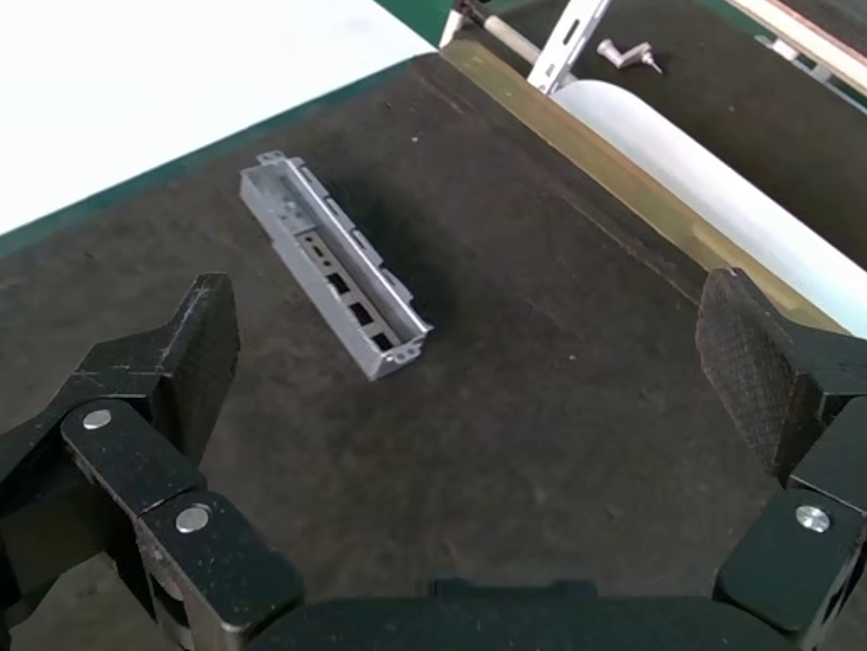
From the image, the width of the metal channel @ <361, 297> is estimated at 0.04 meters.
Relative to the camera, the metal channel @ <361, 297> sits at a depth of 0.35 meters.
